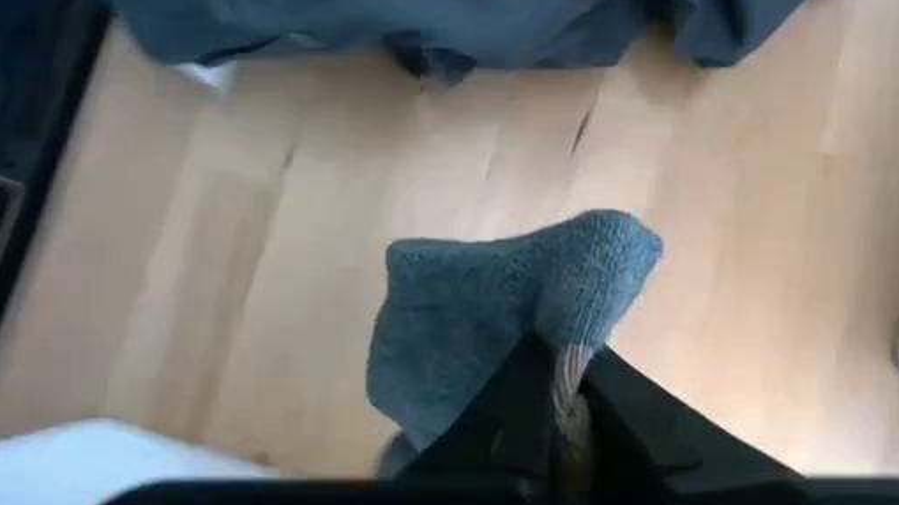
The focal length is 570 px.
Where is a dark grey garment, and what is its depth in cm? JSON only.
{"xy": [463, 13], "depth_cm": 22.0}
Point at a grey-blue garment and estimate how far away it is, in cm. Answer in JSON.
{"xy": [550, 281], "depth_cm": 10.3}
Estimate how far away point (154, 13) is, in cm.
21.2
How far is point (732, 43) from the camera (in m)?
0.28
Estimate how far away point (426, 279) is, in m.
0.12
